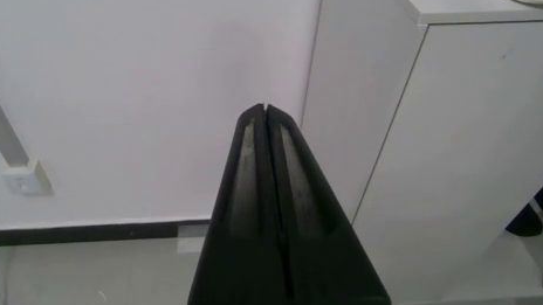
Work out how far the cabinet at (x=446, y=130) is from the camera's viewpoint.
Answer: 35 centimetres
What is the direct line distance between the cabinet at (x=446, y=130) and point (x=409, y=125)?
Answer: 4 centimetres
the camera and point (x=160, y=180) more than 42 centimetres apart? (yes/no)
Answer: Yes
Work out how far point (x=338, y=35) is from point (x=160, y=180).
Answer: 42 centimetres
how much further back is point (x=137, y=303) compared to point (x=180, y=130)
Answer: 12 centimetres
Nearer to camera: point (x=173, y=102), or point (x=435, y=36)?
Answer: Point (x=435, y=36)
